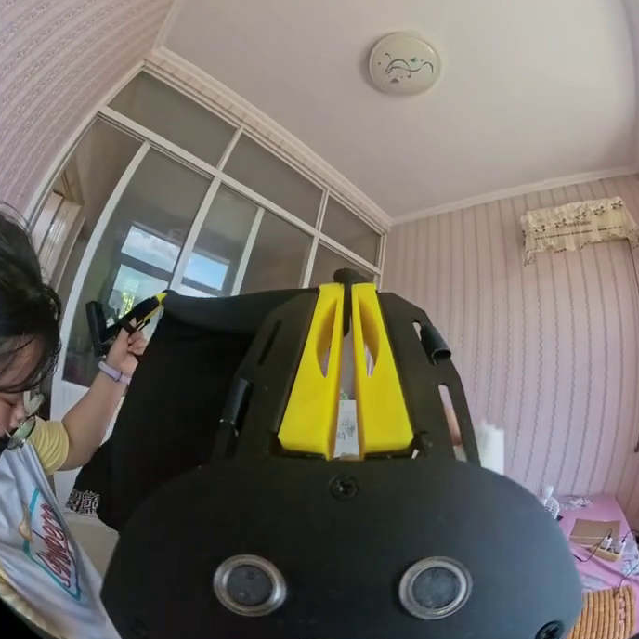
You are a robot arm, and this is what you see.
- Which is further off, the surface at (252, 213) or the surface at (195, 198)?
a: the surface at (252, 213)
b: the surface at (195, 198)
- a: the surface at (252, 213)
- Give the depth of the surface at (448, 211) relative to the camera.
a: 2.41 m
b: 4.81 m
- a: 2.41 m
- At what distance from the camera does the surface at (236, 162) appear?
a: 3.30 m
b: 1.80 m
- b: 1.80 m
